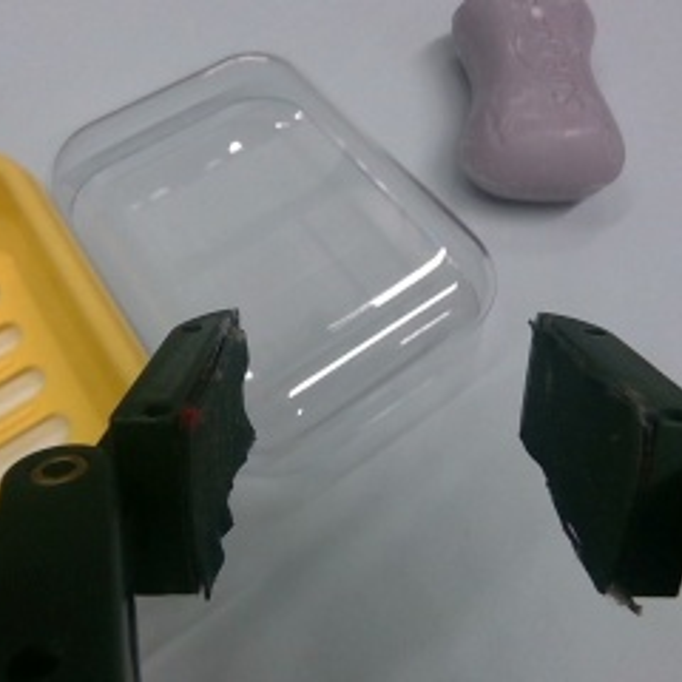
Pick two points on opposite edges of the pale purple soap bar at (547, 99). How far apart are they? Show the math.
Physical size ≈ 4.0 cm
Edge pixels: (473, 103), (604, 96)
Apparent size = √((604 − 473)² + (103 − 96)²) = 131 px
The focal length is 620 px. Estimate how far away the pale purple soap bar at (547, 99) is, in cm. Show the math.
Depth = focal length × physical size ÷ apparent size = 620 × 4.0 ÷ 131 = 18.9 cm
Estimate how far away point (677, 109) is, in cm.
22.9
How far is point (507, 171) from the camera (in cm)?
19.0
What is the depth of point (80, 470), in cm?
7.0
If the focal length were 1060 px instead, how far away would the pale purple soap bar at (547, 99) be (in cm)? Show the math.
Depth = focal length × physical size ÷ apparent size = 1060 × 4.0 ÷ 131 = 32.4 cm
